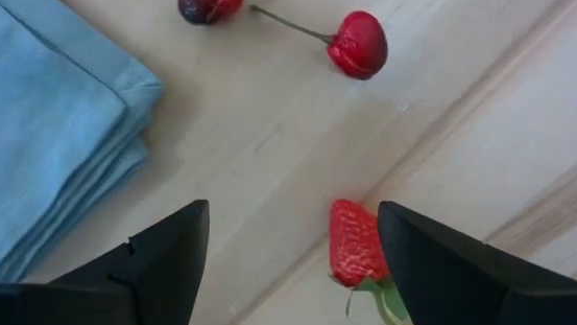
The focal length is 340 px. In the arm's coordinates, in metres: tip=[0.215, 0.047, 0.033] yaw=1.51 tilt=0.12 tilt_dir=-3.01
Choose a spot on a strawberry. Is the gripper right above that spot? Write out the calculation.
Strawberry: at (353, 241)
Going straight down, the gripper lands at: (289, 180)
Gap right in the picture: about 0.023 m
Gap up in the picture: about -0.018 m
Picture right, in the arm's axes = (cos(yaw), sin(yaw)) = (cos(1.51), sin(1.51)) = (0.061, 0.998)
Picture up, in the arm's axes = (-sin(yaw), cos(yaw)) = (-0.998, 0.061)
Move = gap right * picture right + gap up * picture up = 0.023 * (0.061, 0.998) + (-0.018) * (-0.998, 0.061) = (0.019, 0.022) m
New position = tip + move = (0.215, 0.047) + (0.019, 0.022) = (0.234, 0.069) m
Length of the move = sqrt(0.019^2 + 0.022^2) = 0.029 m
Lined up (within 0.02 m)? 0.029 >= 0.02, so no
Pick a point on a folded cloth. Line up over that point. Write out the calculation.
Folded cloth: at (16, 121)
Going straight down, the gripper lands at: (289, 180)
Gap right in the picture: about -0.109 m
Gap up in the picture: about 0.026 m
Picture right, in the arm's axes = (cos(yaw), sin(yaw)) = (cos(1.51), sin(1.51)) = (0.061, 0.998)
Picture up, in the arm's axes = (-sin(yaw), cos(yaw)) = (-0.998, 0.061)
Move = gap right * picture right + gap up * picture up = -0.109 * (0.061, 0.998) + 0.026 * (-0.998, 0.061) = (-0.033, -0.107) m
New position = tip + move = (0.215, 0.047) + (-0.033, -0.107) = (0.182, -0.060) m
Length of the move = sqrt((-0.033)^2 + (-0.107)^2) = 0.112 m
Lined up before moving (within 0.02 m)? 0.112 >= 0.02, so no
